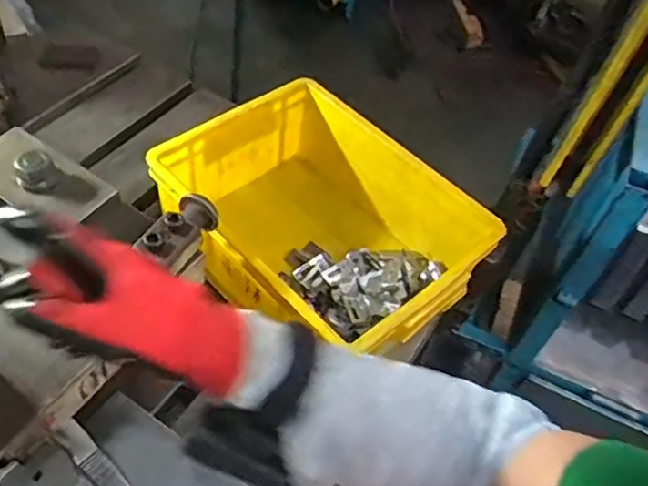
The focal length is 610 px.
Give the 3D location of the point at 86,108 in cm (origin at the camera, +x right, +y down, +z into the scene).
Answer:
(-37.3, -21.1, 93.2)

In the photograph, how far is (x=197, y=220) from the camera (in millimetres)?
600

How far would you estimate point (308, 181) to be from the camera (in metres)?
0.858

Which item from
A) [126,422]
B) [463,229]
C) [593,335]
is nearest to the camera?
[126,422]

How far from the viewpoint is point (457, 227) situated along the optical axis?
0.733m

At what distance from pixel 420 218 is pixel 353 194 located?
13.3 cm

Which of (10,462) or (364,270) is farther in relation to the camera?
(364,270)

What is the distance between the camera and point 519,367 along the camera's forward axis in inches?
42.49

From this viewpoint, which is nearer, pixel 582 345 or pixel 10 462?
pixel 10 462

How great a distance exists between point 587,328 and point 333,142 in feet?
2.078

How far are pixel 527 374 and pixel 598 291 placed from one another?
21.7 cm

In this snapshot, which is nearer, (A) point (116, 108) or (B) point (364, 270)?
(B) point (364, 270)

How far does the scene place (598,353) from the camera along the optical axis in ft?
3.673

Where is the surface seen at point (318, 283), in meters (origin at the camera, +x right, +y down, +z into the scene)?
(-0.006, 0.048, 0.712)

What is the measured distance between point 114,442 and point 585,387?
812 millimetres

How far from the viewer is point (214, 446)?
0.376 m

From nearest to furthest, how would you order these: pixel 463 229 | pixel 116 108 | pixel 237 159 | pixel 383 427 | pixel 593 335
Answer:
pixel 383 427
pixel 463 229
pixel 237 159
pixel 116 108
pixel 593 335

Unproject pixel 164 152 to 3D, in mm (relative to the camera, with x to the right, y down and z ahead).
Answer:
(-184, -104, 687)

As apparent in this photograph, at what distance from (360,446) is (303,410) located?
0.145 feet

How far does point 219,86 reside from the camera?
2368mm

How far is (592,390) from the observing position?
106.3 cm

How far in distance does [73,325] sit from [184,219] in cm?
26.1

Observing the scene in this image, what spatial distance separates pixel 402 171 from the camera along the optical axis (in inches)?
29.55
